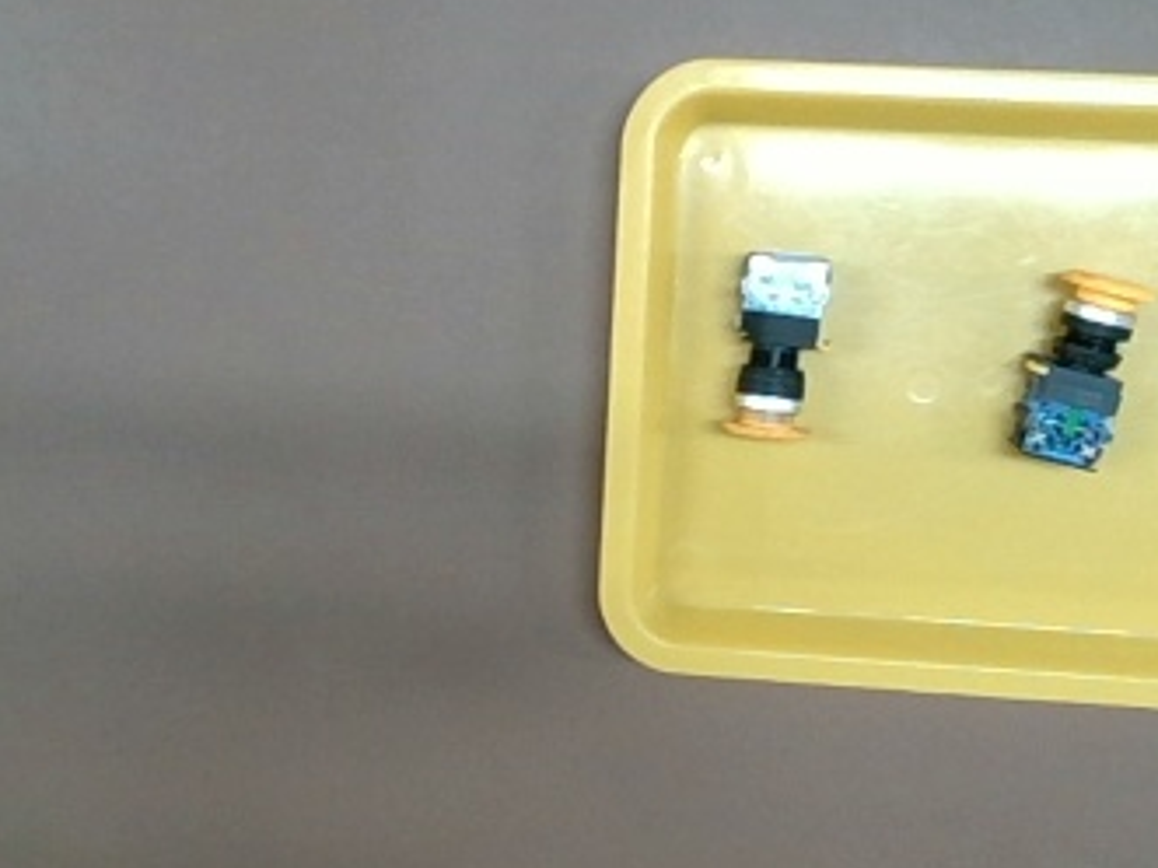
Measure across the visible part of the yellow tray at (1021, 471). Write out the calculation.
Real size ≈ 26.1 cm
Endpoints: (1009, 693), (1043, 74)
Apparent size = sqrt((1043 - 1009)^2 + (693 - 74)^2) = 620 px
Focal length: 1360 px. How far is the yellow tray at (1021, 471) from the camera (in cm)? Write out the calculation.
Distance = focal length * real size / apparent size = 1360 * 26.1 / 620 = 57.3 cm
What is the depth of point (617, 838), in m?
0.653
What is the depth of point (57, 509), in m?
0.651
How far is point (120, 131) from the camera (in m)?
0.614
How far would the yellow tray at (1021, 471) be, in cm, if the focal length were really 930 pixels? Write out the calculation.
Distance = focal length * real size / apparent size = 930 * 26.1 / 620 = 39.1 cm
